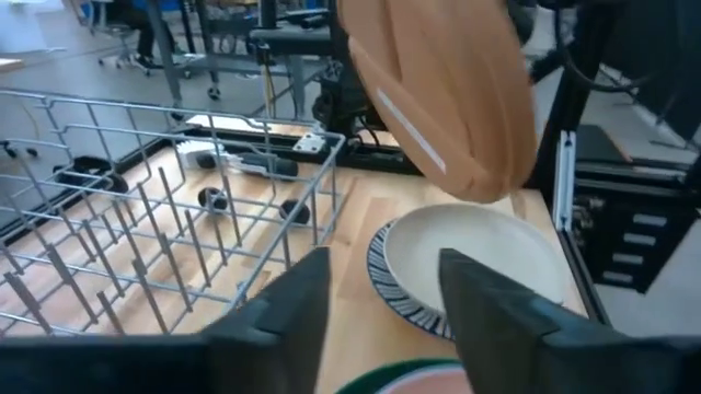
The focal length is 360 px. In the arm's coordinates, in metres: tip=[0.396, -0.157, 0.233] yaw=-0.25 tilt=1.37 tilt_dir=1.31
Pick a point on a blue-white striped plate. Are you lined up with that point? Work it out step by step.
Blue-white striped plate: pixel (394, 296)
Going straight down, the gripper lands: below the image
Gap right in the image ≈ 0.043 m
Gap up in the image ≈ 0.172 m
Image right, in the arm's axes = (cos(yaw), sin(yaw)) = (cos(-0.25), sin(-0.25)) = (0.969, -0.247)
Image up, in the arm's axes = (-sin(yaw), cos(yaw)) = (0.247, 0.969)
Move = gap right × image right + gap up × image up = 0.043 × (0.969, -0.247) + 0.172 × (0.247, 0.969) = (0.084, 0.156) m
Goal = tip + move = (0.396, -0.157) + (0.084, 0.156) = (0.480, -0.001) m
Distance to move = √(0.084² + 0.156²) = 0.177 m
Lined up (within 0.02 m)? 0.177 ≥ 0.02, so no
